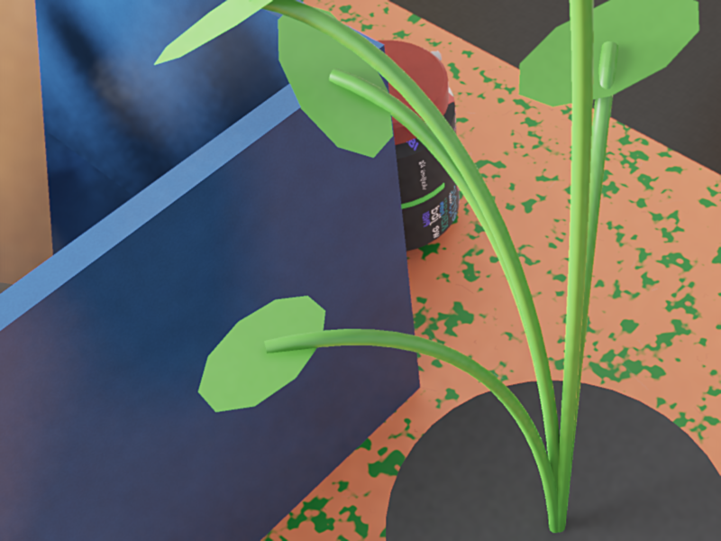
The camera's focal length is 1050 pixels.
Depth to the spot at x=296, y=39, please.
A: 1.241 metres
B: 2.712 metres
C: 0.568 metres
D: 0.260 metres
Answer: D
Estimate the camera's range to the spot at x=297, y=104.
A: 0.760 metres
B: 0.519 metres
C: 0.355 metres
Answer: C
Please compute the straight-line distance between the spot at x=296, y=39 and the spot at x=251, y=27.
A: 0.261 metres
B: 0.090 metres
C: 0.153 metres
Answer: C
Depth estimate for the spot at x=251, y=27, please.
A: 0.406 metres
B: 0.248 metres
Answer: A
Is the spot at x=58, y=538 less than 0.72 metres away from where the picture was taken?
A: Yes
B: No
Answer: A
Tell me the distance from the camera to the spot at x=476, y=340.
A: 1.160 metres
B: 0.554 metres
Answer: B
